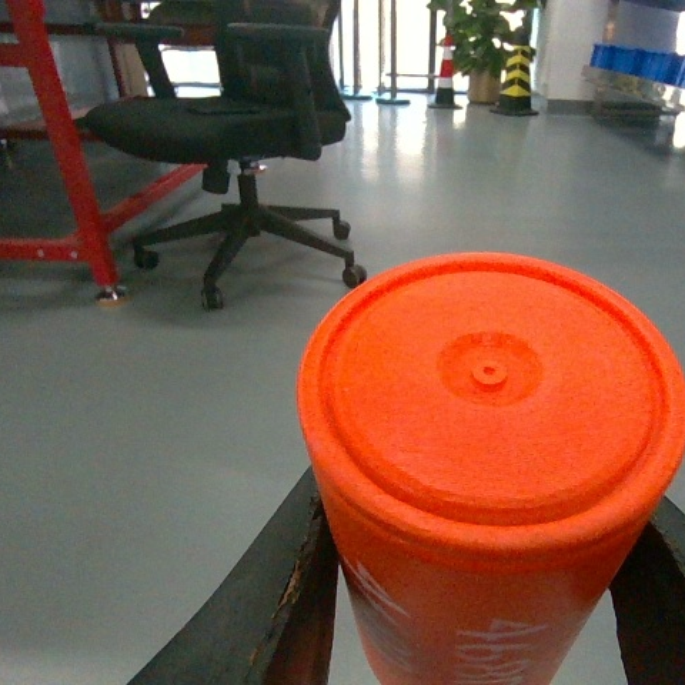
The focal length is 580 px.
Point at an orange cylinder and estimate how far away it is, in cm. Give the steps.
Position in the image: (494, 430)
Opposite edges: (313, 468), (678, 468)
Span in the image = 678 − 313 = 365 px
Actual span ≈ 4.0 cm
Distance from the camera = focal length × actual span ÷ span in the image = 580 × 4.0 ÷ 365 = 6.4 cm
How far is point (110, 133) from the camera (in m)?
1.287
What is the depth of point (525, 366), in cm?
6.9
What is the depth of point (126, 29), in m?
1.435
